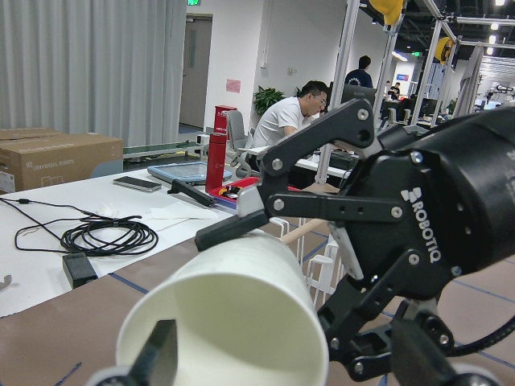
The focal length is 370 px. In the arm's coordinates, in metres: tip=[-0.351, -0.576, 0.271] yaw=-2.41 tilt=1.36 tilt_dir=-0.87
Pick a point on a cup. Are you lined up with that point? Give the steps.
Cup: at (238, 301)
Going straight down, the gripper lands at: (288, 328)
Offset right in the image ≈ -0.023 m
Offset up in the image ≈ 0.002 m
Image right, in the arm's axes = (cos(yaw), sin(yaw)) = (cos(-2.41), sin(-2.41)) = (-0.744, -0.668)
Image up, in the arm's axes = (-sin(yaw), cos(yaw)) = (0.668, -0.744)
Move = offset right × image right + offset up × image up = -0.023 × (-0.744, -0.668) + 0.002 × (0.668, -0.744) = (0.018, 0.014) m
Target = tip + move = (-0.351, -0.576) + (0.018, 0.014) = (-0.333, -0.562) m
Distance to move = √(0.018² + 0.014²) = 0.023 m
Lined up (within 0.02 m)? 0.023 ≥ 0.02, so no
